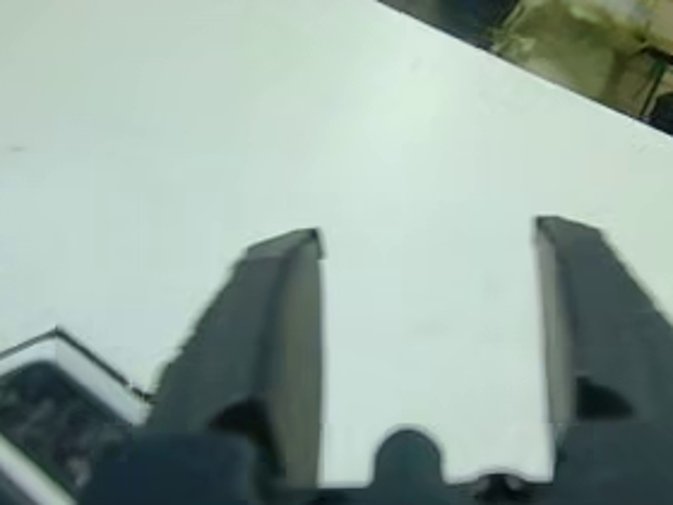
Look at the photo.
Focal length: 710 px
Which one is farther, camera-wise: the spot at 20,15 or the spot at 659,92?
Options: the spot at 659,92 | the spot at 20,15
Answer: the spot at 659,92
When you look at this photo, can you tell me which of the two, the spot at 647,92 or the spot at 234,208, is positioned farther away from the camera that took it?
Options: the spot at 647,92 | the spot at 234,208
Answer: the spot at 647,92
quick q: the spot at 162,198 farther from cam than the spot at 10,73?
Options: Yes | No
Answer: No
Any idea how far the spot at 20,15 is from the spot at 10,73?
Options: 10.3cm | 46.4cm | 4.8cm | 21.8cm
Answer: 10.3cm
